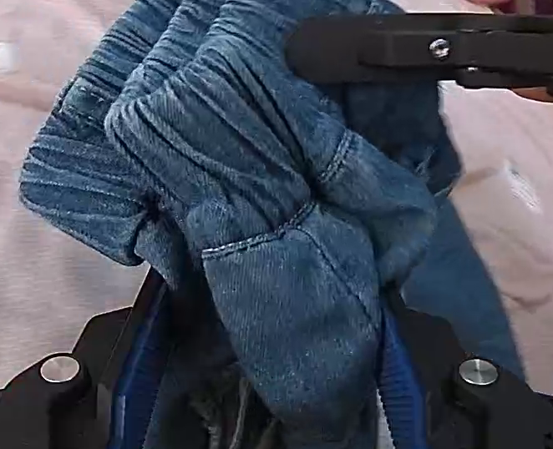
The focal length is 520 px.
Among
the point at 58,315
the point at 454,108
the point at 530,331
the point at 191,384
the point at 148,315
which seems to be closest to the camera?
the point at 148,315

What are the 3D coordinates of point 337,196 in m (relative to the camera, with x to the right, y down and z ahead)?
(0.012, -0.006, 0.103)

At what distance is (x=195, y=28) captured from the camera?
0.118 metres

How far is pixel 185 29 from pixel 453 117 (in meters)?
0.429

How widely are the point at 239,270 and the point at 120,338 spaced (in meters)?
0.026

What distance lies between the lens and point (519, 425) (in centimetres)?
6.7

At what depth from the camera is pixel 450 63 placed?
0.111 metres

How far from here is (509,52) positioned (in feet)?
0.322

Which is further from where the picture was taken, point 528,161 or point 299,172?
point 528,161

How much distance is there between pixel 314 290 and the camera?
0.097m

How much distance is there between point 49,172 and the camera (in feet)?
0.359

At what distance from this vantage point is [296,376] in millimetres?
99

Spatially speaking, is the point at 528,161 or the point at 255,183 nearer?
the point at 255,183

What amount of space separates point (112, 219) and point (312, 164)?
4.4 centimetres

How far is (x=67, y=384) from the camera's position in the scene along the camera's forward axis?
0.075m

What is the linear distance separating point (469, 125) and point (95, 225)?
0.469 metres

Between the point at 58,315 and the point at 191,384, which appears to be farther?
the point at 58,315

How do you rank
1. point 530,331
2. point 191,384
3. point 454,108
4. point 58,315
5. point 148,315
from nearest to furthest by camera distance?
point 148,315
point 191,384
point 58,315
point 530,331
point 454,108

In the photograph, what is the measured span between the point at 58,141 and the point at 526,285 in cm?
35.2

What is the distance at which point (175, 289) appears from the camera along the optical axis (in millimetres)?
106

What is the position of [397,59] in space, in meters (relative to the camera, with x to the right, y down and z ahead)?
(0.028, -0.038, 0.113)

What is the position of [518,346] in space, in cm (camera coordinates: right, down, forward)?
(16.0, 8.6, 31.1)
